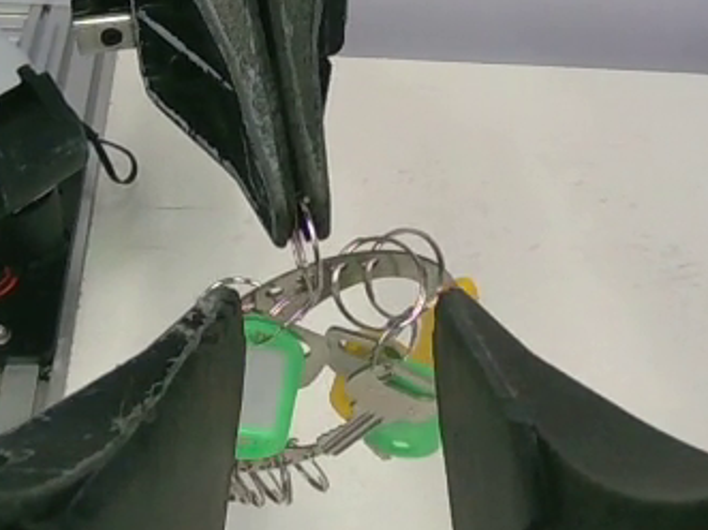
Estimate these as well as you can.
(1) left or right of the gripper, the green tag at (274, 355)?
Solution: Left, no doubt.
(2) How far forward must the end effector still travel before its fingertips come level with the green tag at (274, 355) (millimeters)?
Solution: Around 12 mm to go.
